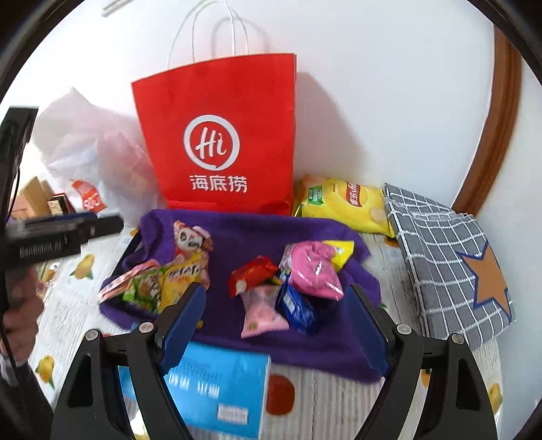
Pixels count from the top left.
Between the dark blue packet at pixel (x=298, y=305) and the red packet at pixel (x=252, y=274), the one closer to the camera is the dark blue packet.
The surface at (x=313, y=369) sits 19.7 cm from the camera.
Relative to the camera, the yellow crisp bag at pixel (x=346, y=206) sits at a depth of 33.9 cm.
Along the optical axis, the pale pink packet at pixel (x=263, y=310) is offset behind the blue box at pixel (x=220, y=396) by 9.5 cm.
From where the picture was taken, the grey checked bag at pixel (x=447, y=257) is about 27.8 cm away.
The larger pink packet at pixel (x=313, y=271) appears at a camera distance of 22.8 cm.
